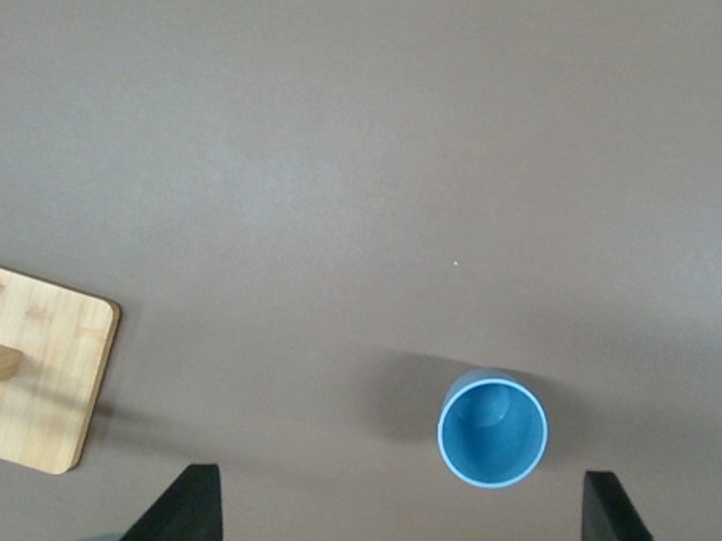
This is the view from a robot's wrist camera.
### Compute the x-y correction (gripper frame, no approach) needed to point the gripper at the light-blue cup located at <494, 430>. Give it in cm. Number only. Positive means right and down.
(5.5, 10.6)

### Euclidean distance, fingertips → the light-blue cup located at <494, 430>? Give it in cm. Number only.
37.7

